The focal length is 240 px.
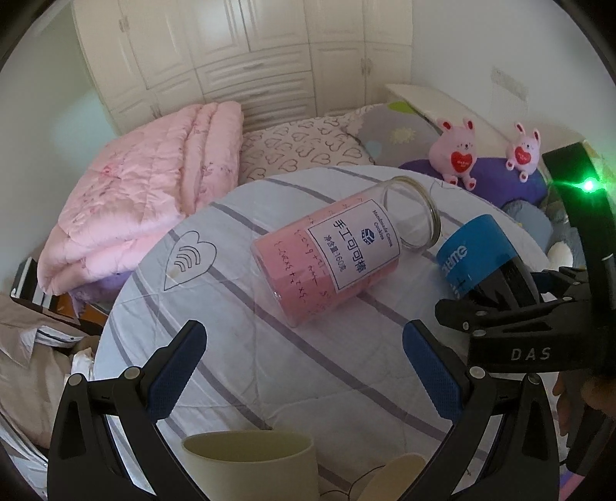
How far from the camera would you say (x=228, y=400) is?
145 mm

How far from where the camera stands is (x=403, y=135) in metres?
0.815

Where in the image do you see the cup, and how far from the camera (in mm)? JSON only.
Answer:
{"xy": [477, 262], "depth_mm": 131}

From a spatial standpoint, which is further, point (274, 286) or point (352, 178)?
point (352, 178)

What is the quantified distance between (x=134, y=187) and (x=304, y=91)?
1.356m

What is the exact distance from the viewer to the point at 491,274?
122 millimetres

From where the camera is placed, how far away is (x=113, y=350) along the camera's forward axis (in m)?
0.169

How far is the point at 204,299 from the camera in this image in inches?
7.64

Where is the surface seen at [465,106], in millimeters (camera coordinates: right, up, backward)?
(948, 858, -937)

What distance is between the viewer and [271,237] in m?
0.146

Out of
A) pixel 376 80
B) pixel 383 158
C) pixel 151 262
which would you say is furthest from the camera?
pixel 376 80

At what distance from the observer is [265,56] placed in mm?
1158

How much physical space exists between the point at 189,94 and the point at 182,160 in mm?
1026

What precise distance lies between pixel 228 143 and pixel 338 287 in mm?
886

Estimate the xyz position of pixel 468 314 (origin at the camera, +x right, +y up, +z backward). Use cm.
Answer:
(9.6, -3.5, -11.0)

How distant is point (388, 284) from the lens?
0.607 ft

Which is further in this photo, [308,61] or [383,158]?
[308,61]

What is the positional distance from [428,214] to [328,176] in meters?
0.141

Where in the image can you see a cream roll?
(250,463)
